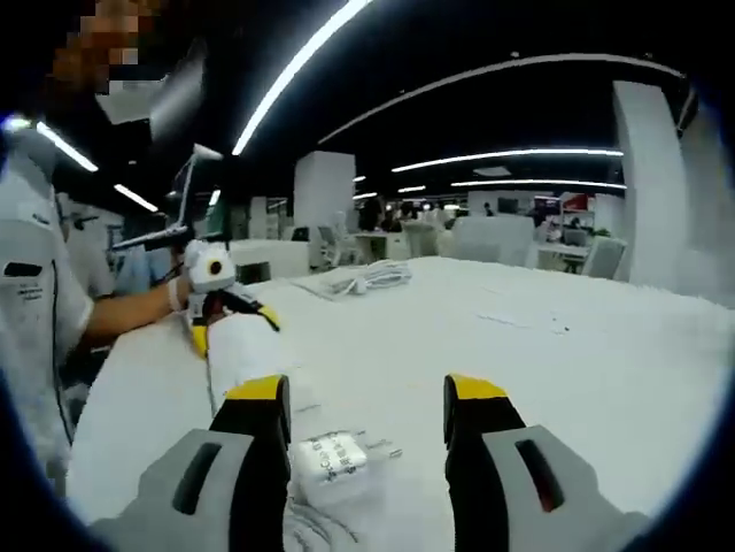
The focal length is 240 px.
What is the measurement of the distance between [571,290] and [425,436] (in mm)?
680

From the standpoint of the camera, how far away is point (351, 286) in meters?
0.539

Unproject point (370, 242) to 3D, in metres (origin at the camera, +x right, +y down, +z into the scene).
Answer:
(0.051, -0.564, 3.963)

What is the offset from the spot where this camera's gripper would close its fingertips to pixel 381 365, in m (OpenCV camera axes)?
(0.006, 0.049, 0.144)

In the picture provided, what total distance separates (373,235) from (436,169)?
2753mm

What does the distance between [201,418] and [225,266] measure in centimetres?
25.4

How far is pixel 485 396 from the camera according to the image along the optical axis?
0.288 ft

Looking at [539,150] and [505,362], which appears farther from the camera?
[539,150]

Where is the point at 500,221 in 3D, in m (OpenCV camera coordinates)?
(0.660, -0.274, 1.058)

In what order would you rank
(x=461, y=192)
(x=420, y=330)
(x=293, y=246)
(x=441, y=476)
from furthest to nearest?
1. (x=461, y=192)
2. (x=293, y=246)
3. (x=420, y=330)
4. (x=441, y=476)

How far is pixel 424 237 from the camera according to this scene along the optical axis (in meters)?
2.244

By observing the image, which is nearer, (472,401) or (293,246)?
(472,401)

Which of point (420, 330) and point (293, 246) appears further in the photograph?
point (293, 246)

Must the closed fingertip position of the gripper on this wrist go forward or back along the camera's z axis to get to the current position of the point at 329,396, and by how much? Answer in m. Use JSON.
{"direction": "forward", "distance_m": 0.089}

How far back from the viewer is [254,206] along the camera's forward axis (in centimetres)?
500.8

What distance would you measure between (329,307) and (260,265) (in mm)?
1904

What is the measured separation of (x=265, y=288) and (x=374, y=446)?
22.76 inches

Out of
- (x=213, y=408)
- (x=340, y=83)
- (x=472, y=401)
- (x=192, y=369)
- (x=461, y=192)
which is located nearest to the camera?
(x=472, y=401)

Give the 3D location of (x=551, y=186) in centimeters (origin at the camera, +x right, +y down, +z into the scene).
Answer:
(400.4, -194.3, 388.3)

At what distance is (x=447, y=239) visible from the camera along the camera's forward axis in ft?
6.669

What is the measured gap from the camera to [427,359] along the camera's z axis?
278 millimetres

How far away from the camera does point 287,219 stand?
17.202ft

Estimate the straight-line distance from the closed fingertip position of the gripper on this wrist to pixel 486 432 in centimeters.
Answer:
7.1

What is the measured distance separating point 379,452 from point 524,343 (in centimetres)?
26.5

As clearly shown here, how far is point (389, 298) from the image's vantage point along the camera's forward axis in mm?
533

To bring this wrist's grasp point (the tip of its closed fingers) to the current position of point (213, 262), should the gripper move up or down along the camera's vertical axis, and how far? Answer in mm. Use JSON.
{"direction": "up", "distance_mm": 77}

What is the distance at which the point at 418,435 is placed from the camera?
16.1 centimetres
